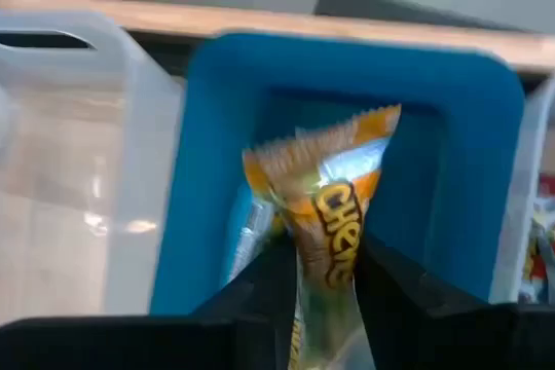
In the wrist view, how should the gripper be shifted to sit in line with the blue bin at x=472, y=206, in millimetres? No need to be exact. right by 61 mm; up by 1 mm
Depth of the blue bin at x=472, y=206 from the viewer, in millimetres? No need to be exact. 133 mm
State the up/down offset of the granola bar at x=324, y=210 from the gripper's pointing line in the gripper frame. Measure in millimetres. No need to be exact. up by 20 mm
